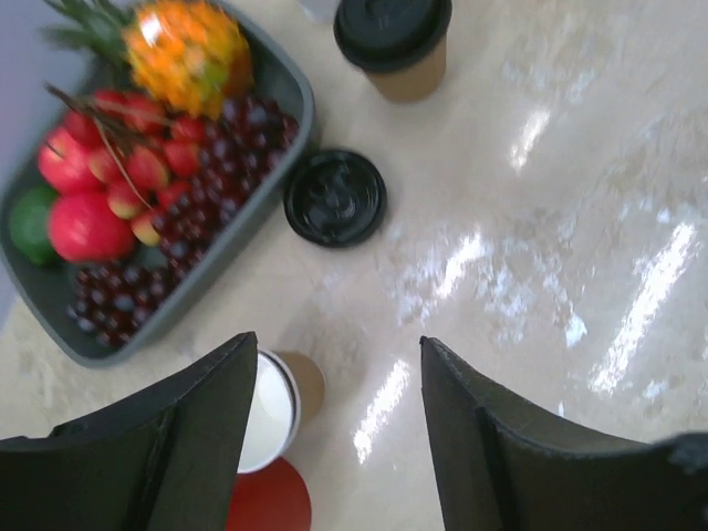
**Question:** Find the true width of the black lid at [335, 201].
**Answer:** Approximately 0.09 metres.

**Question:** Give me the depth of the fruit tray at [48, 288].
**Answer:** 0.45 metres or so.

